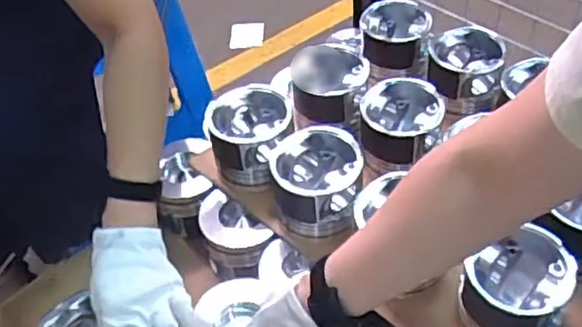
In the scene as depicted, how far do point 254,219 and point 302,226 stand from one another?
0.10m

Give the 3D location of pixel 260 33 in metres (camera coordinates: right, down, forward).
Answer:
(-0.083, -0.358, 1.696)

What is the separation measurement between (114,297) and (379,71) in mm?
515

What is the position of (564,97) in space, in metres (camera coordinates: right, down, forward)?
(0.148, -0.036, 0.318)

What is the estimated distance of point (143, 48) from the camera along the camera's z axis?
702mm

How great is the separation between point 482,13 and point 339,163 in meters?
0.37

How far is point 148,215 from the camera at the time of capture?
68.8 centimetres

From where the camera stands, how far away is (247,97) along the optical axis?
2.809 ft

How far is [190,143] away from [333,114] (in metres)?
0.22

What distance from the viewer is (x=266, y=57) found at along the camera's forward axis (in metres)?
1.55

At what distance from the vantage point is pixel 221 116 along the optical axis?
2.810 feet

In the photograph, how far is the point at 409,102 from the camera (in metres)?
0.86

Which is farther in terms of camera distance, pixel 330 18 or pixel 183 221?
pixel 330 18

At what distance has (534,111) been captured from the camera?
387mm

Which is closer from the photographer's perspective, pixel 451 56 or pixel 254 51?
pixel 451 56

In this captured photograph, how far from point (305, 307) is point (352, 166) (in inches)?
8.68

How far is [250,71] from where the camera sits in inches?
59.90

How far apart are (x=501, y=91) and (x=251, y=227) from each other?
0.40m

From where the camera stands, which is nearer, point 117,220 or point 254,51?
point 117,220

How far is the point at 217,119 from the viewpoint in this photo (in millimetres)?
856

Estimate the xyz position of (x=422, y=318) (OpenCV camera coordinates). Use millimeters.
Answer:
(149, 175, 694)

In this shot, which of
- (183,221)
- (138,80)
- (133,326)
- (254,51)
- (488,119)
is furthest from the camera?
(254,51)

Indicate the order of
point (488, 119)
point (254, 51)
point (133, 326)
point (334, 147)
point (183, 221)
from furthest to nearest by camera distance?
1. point (254, 51)
2. point (183, 221)
3. point (334, 147)
4. point (133, 326)
5. point (488, 119)
